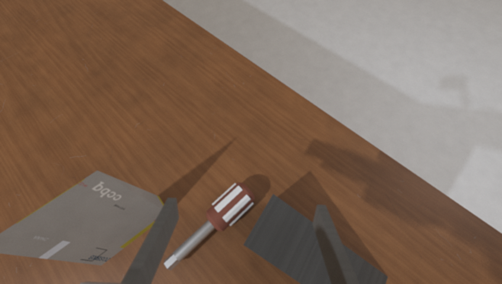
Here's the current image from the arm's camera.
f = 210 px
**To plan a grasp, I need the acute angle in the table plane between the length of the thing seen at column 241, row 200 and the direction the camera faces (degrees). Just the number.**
51

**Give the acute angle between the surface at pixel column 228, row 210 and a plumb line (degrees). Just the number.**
83

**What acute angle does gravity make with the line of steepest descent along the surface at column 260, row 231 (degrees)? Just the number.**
68

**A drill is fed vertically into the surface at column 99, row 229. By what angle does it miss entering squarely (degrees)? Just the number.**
77

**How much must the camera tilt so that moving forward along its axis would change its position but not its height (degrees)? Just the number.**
66

